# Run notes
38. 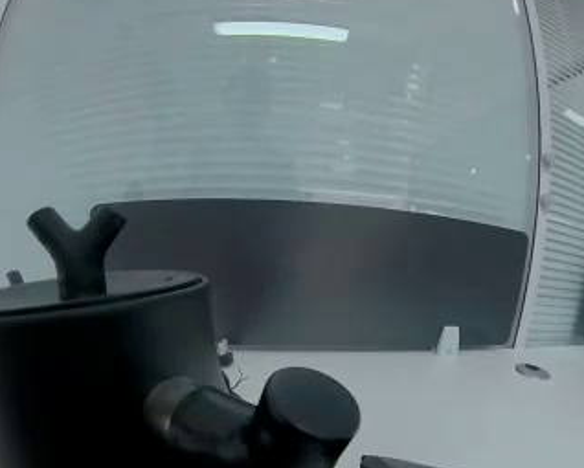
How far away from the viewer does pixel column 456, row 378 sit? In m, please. Approximately 0.352 meters.
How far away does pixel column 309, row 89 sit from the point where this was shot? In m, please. Depth: 0.489 meters.
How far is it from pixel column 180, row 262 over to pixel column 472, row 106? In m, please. roughly 0.610 meters
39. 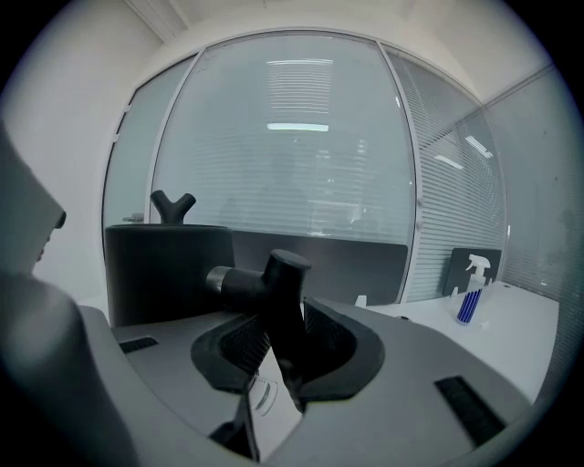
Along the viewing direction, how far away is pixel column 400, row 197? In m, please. That's 0.446 meters.
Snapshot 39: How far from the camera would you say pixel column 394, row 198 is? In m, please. Roughly 0.450 meters.
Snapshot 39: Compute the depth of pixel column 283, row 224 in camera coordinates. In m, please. About 0.490 meters from the camera.
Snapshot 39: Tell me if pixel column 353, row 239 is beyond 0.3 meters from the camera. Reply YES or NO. YES
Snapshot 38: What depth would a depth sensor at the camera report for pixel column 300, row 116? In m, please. Depth: 0.487 meters.
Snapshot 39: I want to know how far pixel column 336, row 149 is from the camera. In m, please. About 0.456 meters.
